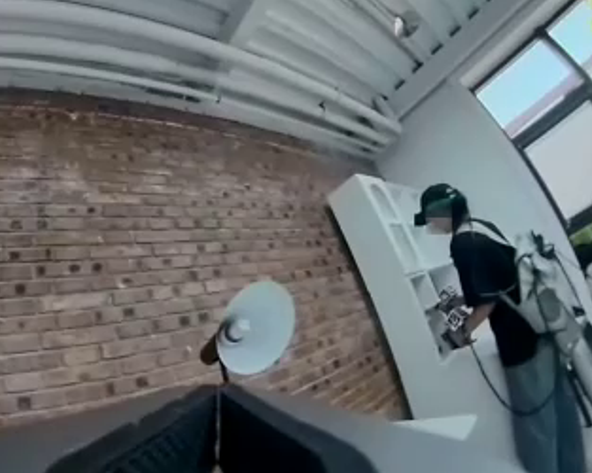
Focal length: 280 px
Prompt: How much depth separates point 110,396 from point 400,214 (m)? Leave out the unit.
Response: 1.152

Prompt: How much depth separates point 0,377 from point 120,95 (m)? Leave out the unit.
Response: 0.766

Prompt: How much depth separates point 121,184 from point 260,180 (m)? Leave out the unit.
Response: 0.599

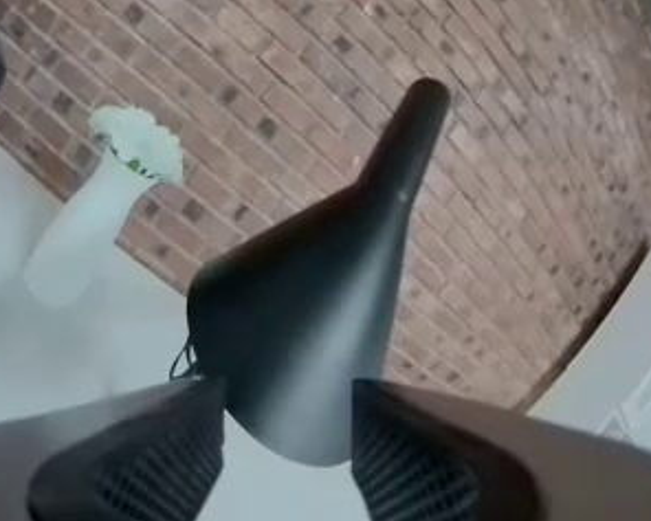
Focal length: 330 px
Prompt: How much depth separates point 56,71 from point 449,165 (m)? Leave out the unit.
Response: 0.282

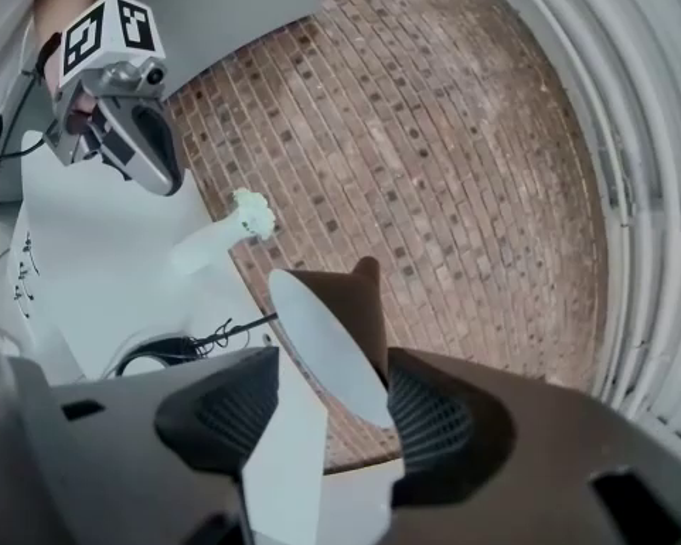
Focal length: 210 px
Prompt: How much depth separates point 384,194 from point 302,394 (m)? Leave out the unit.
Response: 0.153

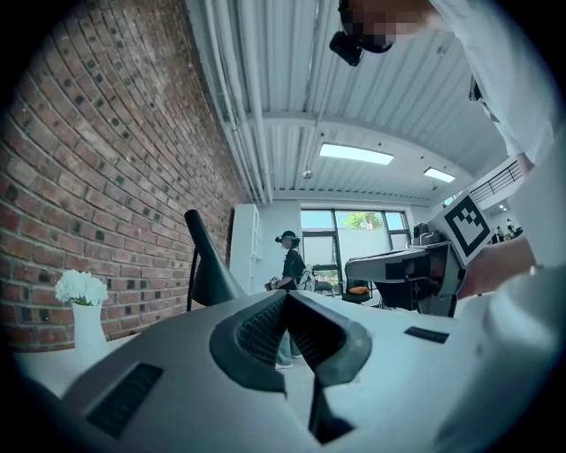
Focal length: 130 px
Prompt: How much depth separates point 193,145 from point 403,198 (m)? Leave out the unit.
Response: 2.454

